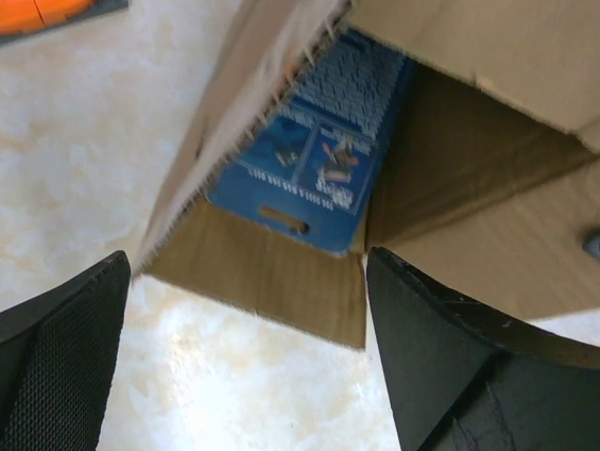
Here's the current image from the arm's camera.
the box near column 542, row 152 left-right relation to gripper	Right.
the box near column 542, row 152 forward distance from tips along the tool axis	35 millimetres.
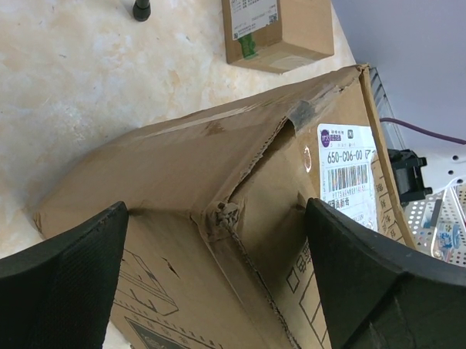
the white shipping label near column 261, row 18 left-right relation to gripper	Right.
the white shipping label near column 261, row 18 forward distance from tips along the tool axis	314 millimetres.
